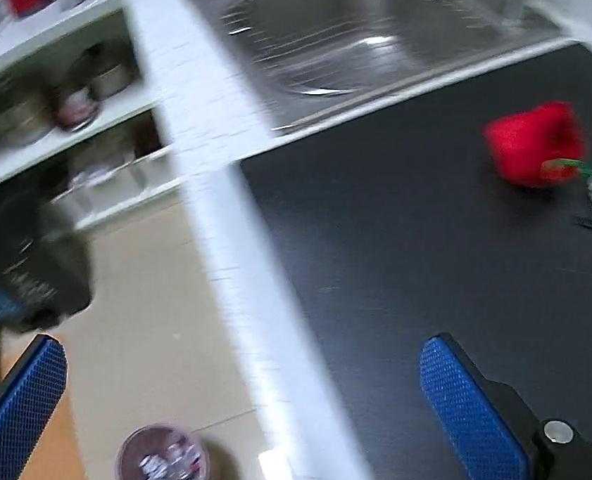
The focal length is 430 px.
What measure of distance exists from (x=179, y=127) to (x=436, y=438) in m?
0.35

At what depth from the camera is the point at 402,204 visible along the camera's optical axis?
309 millimetres

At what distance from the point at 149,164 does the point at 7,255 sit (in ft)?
1.79

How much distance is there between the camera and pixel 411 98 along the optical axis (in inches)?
14.74

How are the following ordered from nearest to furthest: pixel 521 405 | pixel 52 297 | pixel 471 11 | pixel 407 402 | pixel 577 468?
pixel 577 468 < pixel 521 405 < pixel 407 402 < pixel 471 11 < pixel 52 297

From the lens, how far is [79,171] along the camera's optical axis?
129.4cm

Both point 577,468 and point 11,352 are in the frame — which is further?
point 11,352

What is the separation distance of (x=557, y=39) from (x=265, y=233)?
16.59 inches

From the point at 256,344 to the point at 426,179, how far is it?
0.574ft

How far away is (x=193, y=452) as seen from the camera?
0.93 metres

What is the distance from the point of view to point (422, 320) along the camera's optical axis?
0.26m

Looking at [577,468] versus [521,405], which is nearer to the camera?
[577,468]

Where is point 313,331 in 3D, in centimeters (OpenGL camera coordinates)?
(1.2, -5.7, -26.6)

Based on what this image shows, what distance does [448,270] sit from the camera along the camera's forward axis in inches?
10.82

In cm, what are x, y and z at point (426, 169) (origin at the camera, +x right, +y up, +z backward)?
(10.3, 5.4, -32.4)

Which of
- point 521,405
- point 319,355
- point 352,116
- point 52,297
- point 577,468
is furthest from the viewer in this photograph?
point 52,297

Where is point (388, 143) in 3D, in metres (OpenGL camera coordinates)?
(0.078, 0.078, -0.345)

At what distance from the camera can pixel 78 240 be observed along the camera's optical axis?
4.440ft

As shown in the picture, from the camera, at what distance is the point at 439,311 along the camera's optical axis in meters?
0.26

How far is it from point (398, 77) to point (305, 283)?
0.23 meters

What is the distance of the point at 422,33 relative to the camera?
57.7cm

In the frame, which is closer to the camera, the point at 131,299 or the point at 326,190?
the point at 326,190

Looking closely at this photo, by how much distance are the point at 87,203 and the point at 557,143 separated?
1.38 m
